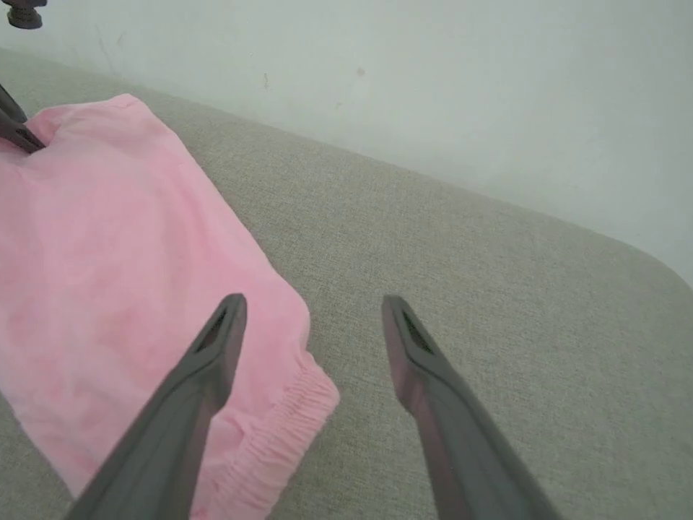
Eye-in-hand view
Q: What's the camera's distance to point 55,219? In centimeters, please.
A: ~18.5 cm
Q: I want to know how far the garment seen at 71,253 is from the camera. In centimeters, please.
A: ~17.9 cm
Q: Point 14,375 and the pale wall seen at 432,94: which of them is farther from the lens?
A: the pale wall seen at 432,94
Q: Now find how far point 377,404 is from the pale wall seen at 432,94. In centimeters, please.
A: ~39.3 cm
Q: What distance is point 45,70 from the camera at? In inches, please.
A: ~14.1 in
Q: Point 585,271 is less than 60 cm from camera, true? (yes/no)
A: yes
